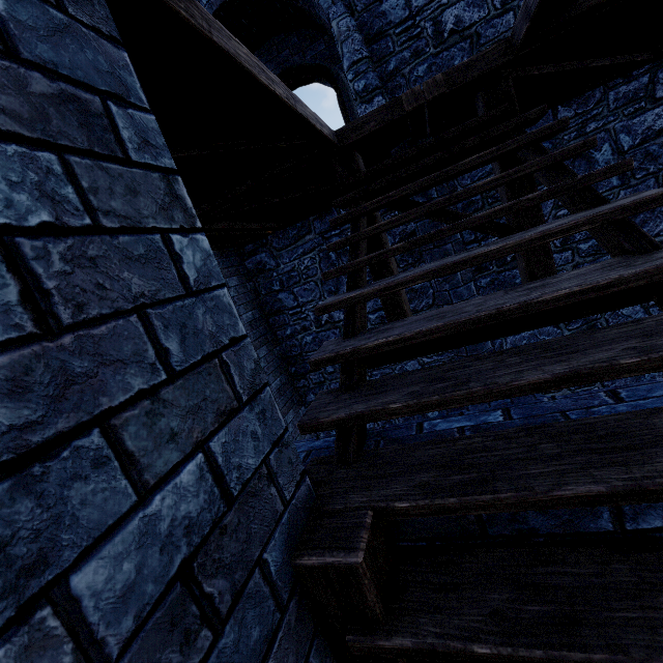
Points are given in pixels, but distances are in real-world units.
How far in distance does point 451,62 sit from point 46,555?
6712mm

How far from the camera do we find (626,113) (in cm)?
462

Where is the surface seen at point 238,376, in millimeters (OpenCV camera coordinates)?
(-296, 144, 1059)

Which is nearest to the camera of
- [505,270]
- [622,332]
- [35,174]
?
[35,174]

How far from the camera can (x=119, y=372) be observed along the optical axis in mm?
711

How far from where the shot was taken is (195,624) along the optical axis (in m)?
0.71

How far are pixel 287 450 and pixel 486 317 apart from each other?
1013 mm

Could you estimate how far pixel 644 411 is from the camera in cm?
108

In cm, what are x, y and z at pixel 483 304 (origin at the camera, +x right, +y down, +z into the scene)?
(73, -13, 160)

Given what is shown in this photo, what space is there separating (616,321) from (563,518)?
19.4 feet

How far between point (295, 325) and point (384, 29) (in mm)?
5215

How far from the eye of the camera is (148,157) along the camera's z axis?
0.96m

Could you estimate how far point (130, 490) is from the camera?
2.18ft

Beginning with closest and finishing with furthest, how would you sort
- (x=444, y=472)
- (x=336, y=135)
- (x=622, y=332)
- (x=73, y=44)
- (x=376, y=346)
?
(x=73, y=44)
(x=444, y=472)
(x=622, y=332)
(x=376, y=346)
(x=336, y=135)

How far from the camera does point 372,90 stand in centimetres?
523

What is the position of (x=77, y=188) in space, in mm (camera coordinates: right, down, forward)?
(-565, -319, 737)

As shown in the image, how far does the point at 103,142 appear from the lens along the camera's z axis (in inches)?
32.7

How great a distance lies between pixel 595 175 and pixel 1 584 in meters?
2.55

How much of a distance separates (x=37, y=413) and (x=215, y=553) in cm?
52

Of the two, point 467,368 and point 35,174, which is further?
point 467,368

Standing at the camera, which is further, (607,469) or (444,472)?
(444,472)

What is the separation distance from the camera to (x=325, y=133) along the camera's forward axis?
2.74 m
